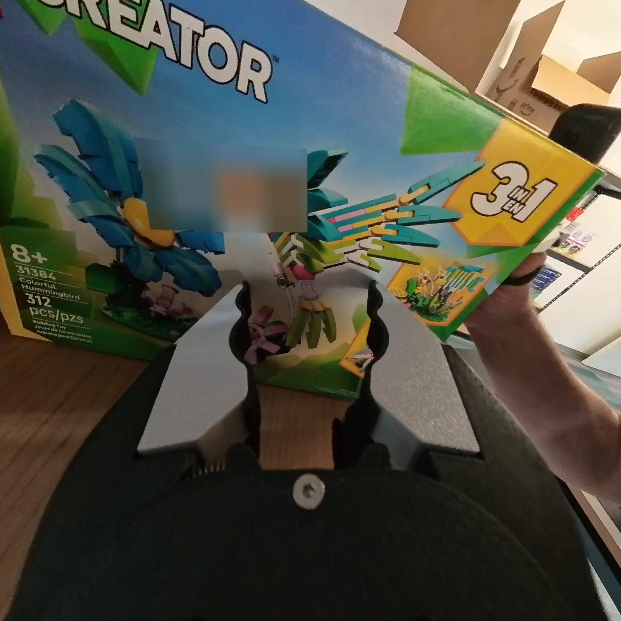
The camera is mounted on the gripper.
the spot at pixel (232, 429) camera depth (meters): 0.068
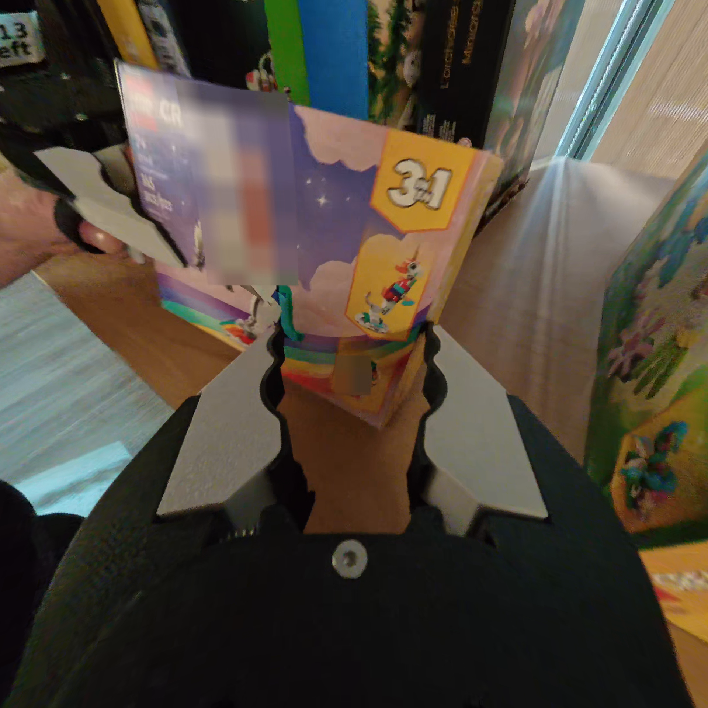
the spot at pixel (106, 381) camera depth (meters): 1.630
